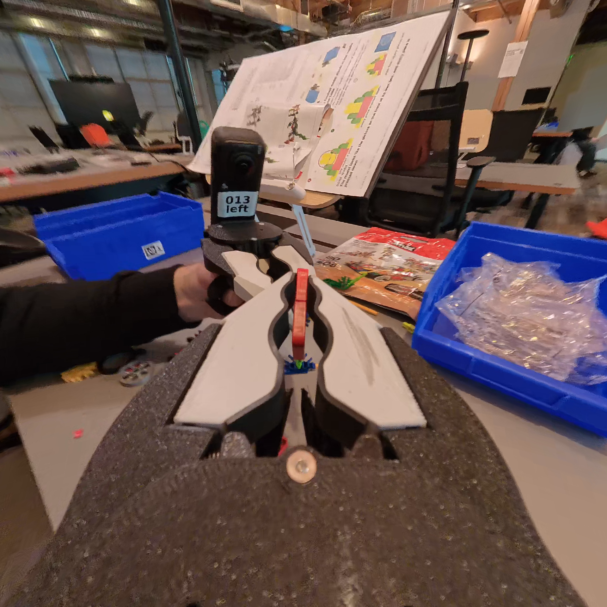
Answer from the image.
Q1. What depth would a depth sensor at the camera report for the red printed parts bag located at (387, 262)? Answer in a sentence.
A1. It's roughly 53.8 centimeters from the lens.

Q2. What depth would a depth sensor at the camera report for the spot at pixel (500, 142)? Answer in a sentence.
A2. It's roughly 203.3 centimeters from the lens.

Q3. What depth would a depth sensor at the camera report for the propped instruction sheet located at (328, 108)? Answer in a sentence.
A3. It's roughly 41.3 centimeters from the lens.

